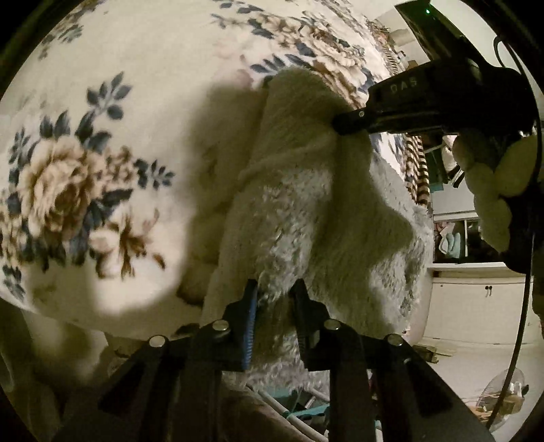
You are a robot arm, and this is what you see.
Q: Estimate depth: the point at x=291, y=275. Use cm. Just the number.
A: 11.2
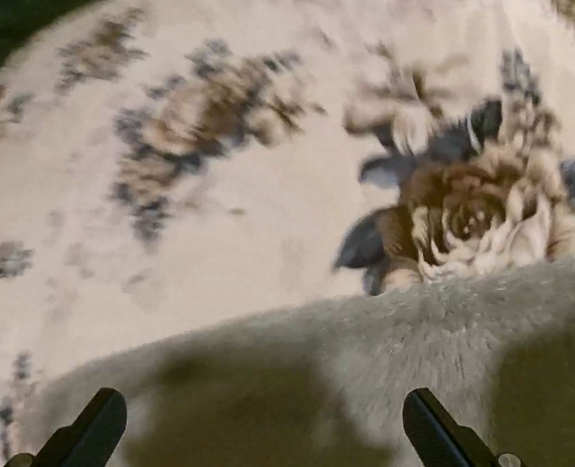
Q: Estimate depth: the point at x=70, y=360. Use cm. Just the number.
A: 25.4
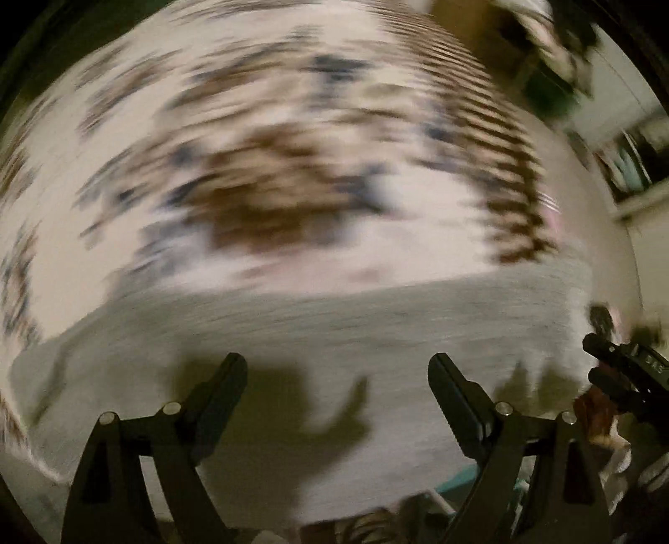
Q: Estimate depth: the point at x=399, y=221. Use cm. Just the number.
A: 22.2
